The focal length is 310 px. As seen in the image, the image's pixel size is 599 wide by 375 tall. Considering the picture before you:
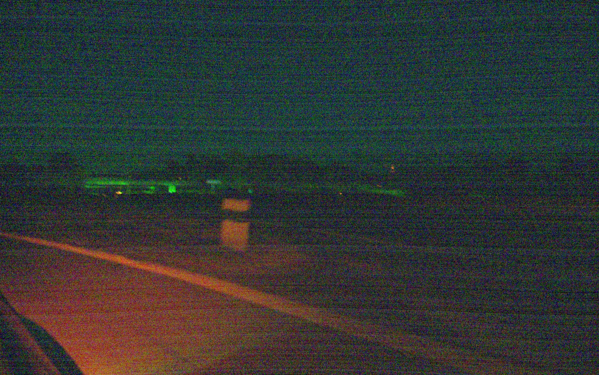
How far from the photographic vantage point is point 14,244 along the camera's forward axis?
8.30 m

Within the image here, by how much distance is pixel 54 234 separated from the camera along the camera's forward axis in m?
9.62

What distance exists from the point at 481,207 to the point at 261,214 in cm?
1081

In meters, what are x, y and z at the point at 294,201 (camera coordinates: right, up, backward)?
(-0.06, -1.22, -26.44)

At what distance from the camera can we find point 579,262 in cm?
544

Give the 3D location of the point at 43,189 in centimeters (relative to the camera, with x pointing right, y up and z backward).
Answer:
(-6427, -67, -7958)

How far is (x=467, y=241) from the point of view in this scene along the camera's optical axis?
7702 mm

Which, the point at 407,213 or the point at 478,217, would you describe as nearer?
the point at 478,217

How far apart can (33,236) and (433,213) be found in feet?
52.6

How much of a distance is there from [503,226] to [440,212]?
5.12 meters

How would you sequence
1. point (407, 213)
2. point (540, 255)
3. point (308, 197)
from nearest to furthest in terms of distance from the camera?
point (540, 255) → point (407, 213) → point (308, 197)

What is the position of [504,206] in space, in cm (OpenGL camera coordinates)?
(874, -81, -1300)

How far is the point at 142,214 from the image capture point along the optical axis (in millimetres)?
17602

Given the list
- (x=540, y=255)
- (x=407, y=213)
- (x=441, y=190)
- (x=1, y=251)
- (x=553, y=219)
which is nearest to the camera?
(x=540, y=255)

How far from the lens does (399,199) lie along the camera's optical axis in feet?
56.7

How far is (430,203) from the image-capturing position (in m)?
15.8

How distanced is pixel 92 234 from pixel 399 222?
10.6m

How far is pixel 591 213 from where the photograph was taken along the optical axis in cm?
1155

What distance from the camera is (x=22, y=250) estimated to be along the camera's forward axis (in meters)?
7.52

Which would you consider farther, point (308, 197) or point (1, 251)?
point (308, 197)

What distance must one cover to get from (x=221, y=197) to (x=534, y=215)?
33.0 m

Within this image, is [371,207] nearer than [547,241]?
No

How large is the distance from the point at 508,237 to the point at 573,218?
5.80 m
